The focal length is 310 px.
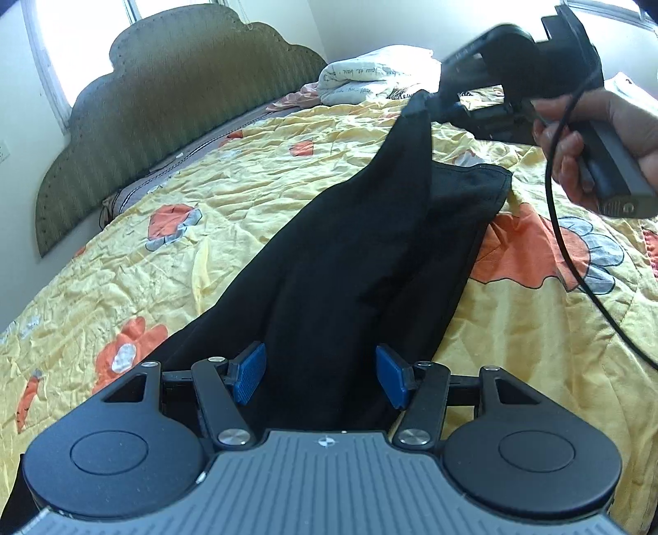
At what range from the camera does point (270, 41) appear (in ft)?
4.795

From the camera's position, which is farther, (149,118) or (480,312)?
(149,118)

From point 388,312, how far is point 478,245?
0.087 metres

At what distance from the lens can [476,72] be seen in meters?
0.172

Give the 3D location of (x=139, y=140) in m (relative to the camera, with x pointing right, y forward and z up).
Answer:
(-0.852, 1.126, 0.627)

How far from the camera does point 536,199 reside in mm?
219

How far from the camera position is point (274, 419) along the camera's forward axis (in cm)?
14.3

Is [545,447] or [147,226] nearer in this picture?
[545,447]

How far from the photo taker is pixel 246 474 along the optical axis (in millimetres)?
48

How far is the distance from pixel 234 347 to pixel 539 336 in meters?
0.172

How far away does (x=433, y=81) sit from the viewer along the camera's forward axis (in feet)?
2.609

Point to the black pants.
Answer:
(349,264)

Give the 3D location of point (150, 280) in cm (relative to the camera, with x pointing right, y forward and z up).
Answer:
(-20.1, 31.4, -0.5)

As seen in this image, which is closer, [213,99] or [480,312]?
[480,312]

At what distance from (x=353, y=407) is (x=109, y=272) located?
1.369 ft

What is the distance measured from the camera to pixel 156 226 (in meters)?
0.448

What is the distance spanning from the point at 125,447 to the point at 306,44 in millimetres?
2343

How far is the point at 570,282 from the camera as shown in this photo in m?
0.148
